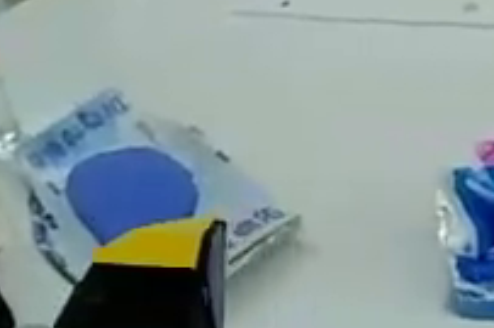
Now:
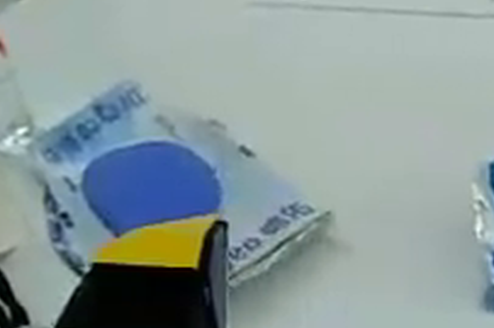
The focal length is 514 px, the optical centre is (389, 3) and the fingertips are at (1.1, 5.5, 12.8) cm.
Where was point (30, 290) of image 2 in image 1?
[15, 289]
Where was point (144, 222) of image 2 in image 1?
[138, 223]
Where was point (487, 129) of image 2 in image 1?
[457, 136]
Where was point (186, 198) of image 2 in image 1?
[165, 201]
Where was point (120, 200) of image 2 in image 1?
[102, 203]
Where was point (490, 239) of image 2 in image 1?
[454, 243]
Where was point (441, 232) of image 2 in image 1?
[406, 236]
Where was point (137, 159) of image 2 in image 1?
[118, 163]
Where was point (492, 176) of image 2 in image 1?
[457, 182]
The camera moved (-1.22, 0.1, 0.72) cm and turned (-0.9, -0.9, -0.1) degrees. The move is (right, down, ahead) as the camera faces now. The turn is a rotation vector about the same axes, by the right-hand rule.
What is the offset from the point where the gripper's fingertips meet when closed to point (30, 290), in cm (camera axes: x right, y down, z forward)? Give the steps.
Match in image 1: (15, 289)
Lens distortion: too large to triangulate
Depth by eye ~ 19.7 cm
Right of the camera ~ -19.7 cm
Down from the camera ~ 15.8 cm
Offset = (right, down, depth) - fingertips = (-19.7, 15.8, 19.7) - (1.1, 5.5, 12.8) = (-20.8, 10.3, 6.9) cm
Is that point where the fingertips would close? no
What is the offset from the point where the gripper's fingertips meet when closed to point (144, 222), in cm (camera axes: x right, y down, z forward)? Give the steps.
Match in image 1: (138, 223)
Lens distortion: too large to triangulate
Depth by eye ~ 24.1 cm
Right of the camera ~ -13.5 cm
Down from the camera ~ 12.1 cm
Offset = (right, down, depth) - fingertips = (-13.5, 12.1, 24.1) - (1.1, 5.5, 12.8) = (-14.6, 6.6, 11.3) cm
Is that point where the fingertips would close? no
